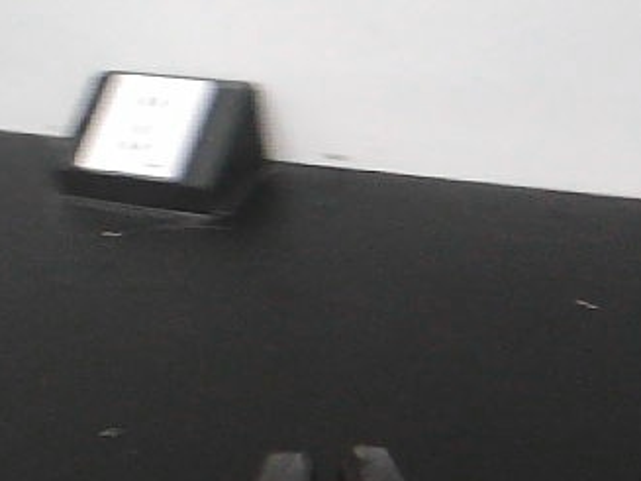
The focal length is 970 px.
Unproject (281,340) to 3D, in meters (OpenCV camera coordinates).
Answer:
(-0.024, 0.061, 0.590)

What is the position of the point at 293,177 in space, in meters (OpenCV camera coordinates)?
(-0.021, -0.049, 0.756)

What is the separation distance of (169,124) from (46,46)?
0.160m

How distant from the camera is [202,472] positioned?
50.7 centimetres

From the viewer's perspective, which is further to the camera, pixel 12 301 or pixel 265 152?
pixel 265 152

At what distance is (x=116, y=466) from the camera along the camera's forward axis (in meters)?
0.518

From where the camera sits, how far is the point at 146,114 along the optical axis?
756 millimetres

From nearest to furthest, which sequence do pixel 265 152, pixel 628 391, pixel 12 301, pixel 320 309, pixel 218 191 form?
pixel 628 391
pixel 320 309
pixel 12 301
pixel 218 191
pixel 265 152

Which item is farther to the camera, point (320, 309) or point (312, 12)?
point (312, 12)

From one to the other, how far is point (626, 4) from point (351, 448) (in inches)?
12.70

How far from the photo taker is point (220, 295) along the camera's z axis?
2.089ft

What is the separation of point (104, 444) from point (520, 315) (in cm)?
25.3

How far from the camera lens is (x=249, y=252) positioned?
67.6cm

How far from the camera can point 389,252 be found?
25.80 inches

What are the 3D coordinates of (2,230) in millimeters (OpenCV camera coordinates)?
(-241, -7, 742)

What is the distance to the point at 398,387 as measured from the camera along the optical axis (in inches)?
21.33

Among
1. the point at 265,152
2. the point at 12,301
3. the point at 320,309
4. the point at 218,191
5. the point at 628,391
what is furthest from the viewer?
the point at 265,152

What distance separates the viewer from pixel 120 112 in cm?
76.6

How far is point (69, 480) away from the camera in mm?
514

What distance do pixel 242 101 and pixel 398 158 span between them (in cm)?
12.7

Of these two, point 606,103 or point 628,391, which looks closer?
point 628,391

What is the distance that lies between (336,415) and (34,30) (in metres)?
0.470

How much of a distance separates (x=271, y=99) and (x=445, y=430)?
343 millimetres
